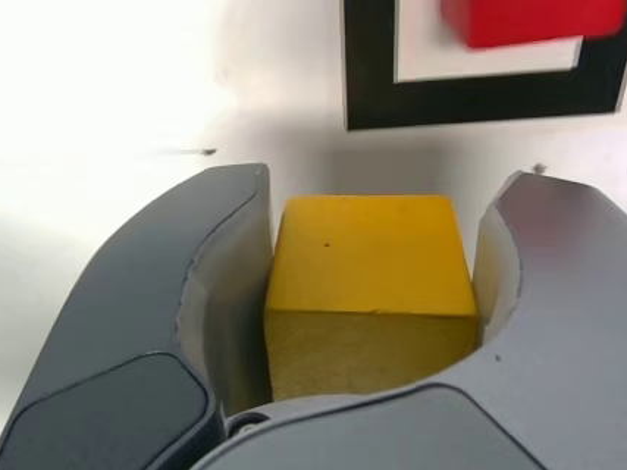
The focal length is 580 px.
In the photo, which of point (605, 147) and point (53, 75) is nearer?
point (53, 75)

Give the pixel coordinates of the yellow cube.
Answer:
[370,288]

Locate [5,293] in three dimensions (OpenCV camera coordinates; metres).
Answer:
(-0.144, 0.027, 0.257)

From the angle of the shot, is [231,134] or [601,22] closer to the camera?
[601,22]

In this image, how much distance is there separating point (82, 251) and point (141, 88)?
8.3 cm

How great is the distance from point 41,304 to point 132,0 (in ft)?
0.49

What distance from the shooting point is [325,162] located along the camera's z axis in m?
0.22

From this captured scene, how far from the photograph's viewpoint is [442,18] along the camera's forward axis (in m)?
0.19

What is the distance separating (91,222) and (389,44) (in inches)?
5.48

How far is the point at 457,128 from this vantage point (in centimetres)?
21.6

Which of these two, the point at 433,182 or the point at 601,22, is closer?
the point at 601,22

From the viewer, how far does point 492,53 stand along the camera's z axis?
200mm

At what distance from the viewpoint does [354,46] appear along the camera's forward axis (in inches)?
7.75

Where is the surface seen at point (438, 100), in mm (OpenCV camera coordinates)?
(45, -48, 209)

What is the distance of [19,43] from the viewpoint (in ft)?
0.63

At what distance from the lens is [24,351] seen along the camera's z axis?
27.9cm

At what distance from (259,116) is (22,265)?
13.0 centimetres

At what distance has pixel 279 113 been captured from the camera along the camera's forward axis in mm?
210
